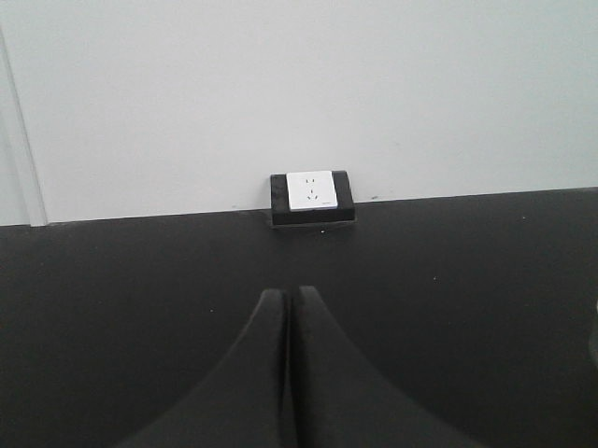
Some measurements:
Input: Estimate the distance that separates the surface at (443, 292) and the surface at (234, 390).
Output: 22 inches
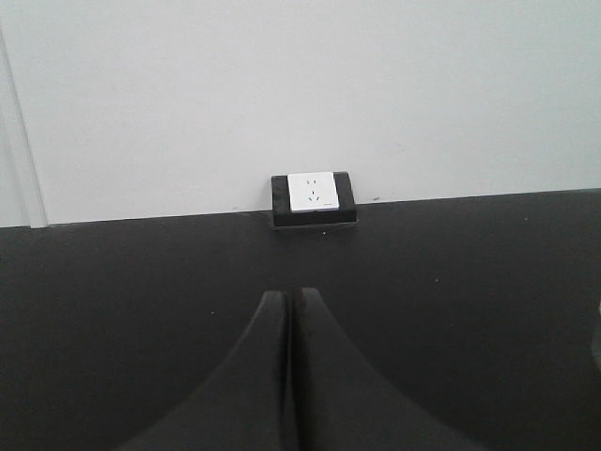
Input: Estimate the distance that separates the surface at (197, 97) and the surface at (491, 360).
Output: 24 inches
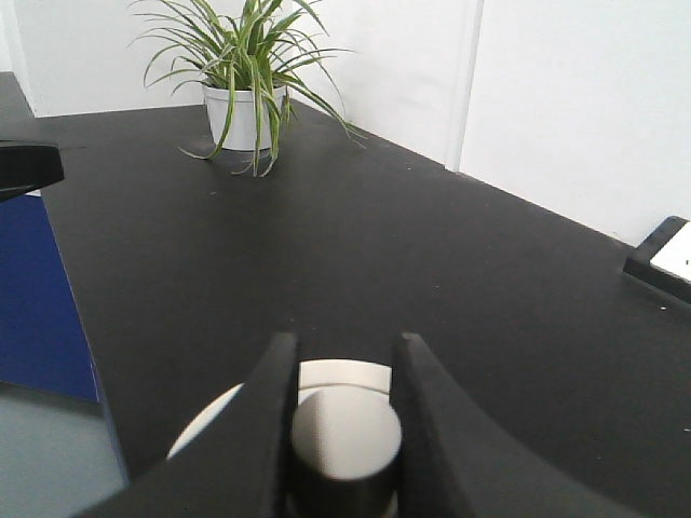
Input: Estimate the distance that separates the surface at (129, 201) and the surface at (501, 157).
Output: 26 inches
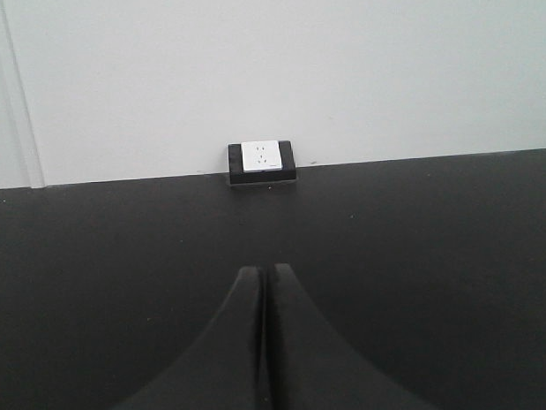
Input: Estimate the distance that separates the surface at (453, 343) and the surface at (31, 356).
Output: 17 inches
